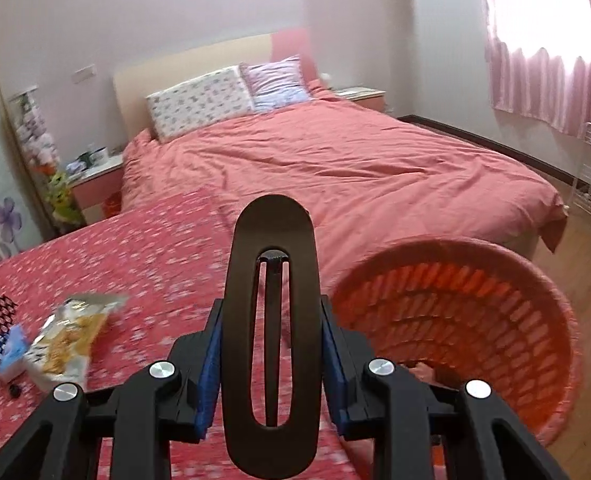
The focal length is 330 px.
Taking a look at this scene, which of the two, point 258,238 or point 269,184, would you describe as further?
point 269,184

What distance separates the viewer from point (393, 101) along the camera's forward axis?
277.8cm

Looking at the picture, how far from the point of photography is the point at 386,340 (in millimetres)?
418

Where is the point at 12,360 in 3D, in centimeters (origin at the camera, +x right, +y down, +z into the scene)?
(-29.3, 13.3, 22.9)

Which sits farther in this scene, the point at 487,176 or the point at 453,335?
the point at 487,176

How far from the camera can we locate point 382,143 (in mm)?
1309

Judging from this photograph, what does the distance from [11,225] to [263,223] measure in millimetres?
2182

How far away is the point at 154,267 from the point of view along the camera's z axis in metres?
0.37

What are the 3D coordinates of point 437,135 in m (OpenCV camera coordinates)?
(0.643, -0.459, 1.316)

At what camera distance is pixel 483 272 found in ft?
1.08

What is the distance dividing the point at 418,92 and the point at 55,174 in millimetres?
3117

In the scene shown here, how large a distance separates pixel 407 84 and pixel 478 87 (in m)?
0.82

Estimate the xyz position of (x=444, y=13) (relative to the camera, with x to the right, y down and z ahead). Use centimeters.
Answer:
(126.7, -182.9, 200.3)

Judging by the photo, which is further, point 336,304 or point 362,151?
point 362,151

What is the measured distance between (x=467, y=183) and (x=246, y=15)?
6.526 ft

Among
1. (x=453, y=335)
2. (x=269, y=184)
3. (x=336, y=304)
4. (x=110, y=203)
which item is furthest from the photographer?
(x=110, y=203)

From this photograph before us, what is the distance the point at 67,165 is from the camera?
1.89 m

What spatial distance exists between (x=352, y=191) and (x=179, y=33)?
1806 mm

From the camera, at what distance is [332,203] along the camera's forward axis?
3.085 ft

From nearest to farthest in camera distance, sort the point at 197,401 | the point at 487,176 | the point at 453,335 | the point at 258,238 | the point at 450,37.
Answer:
the point at 197,401
the point at 258,238
the point at 453,335
the point at 487,176
the point at 450,37

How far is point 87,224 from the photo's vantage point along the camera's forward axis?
1.95m

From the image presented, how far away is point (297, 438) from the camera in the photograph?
8.6 centimetres

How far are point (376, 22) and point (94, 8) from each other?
2276 mm
